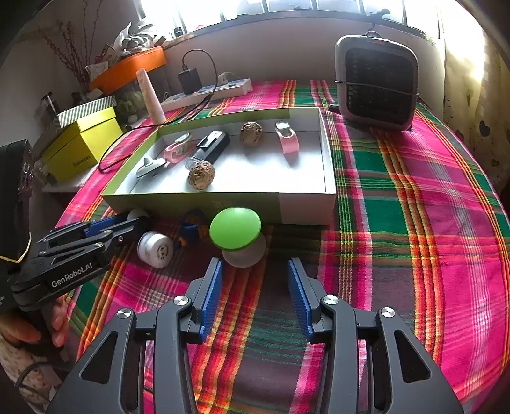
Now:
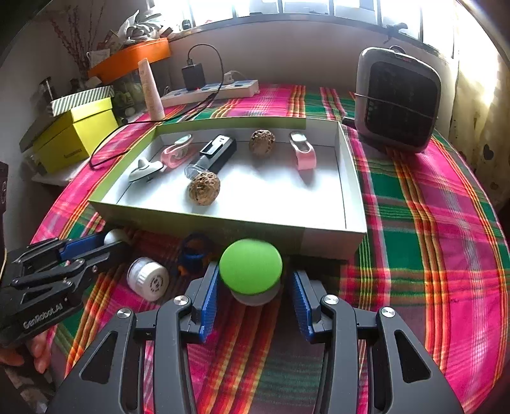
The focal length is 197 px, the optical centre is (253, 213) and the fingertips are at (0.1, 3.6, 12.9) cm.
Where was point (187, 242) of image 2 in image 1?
[186, 218]
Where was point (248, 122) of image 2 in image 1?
[237, 116]
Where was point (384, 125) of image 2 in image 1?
[365, 107]
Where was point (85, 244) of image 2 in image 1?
[108, 222]
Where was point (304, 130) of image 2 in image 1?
[288, 119]
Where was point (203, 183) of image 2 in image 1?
[199, 170]
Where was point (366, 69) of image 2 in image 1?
[341, 56]
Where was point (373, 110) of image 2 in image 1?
[353, 94]
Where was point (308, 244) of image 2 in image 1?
[286, 209]
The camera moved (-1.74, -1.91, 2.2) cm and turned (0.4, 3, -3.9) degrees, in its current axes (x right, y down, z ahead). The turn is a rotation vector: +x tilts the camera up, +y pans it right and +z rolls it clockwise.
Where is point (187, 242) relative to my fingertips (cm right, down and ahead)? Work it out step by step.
Match in image 1: (186, 218)
Lens distortion: small
With the camera's turn undone = (186, 218) rotated by (-0.4, -3, 3.9) degrees = (174, 214)
Parallax in y = 214 - 242 = -28 px
Pixels from centre = 214 - 213 = 1 px
Depth = (focal length · move down - pixels from centre · move ahead) / parallax = (197 · (-1.91) - 1 · 2.2) / (-28) = (-376.27 - 2.2) / (-28) = -378.47 / (-28) = 13.5 cm
Right of the camera ≈ -4.7 cm
Down from the camera ≈ 2.1 cm
Offset = (right, down, depth) - fingertips = (-4.7, 2.1, 13.5) - (0.1, 3.6, 12.9) = (-4.8, -1.5, 0.6) cm
Between the fingers? maybe
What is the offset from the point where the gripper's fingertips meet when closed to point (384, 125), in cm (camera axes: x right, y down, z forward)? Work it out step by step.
Match in image 1: (365, 107)
Lens distortion: too large to triangulate
Depth ≈ 18.7 cm
Right of the camera ≈ 16.3 cm
Down from the camera ≈ -11.1 cm
Offset = (right, down, depth) - fingertips = (16.3, -11.1, 18.7) - (0.1, 3.6, 12.9) = (16.2, -14.7, 5.8) cm
Between the fingers? no
